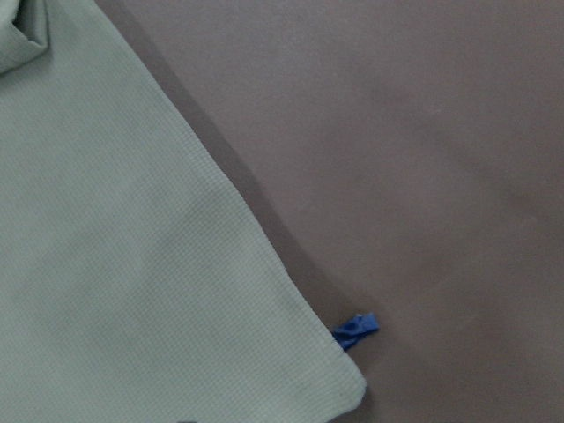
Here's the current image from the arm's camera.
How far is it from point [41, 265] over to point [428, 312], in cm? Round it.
18 cm or so.
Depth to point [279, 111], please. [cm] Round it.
19 cm.
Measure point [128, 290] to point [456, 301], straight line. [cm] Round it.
Somewhere around 14 cm.
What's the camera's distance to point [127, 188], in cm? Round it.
It's roughly 19 cm from the lens.
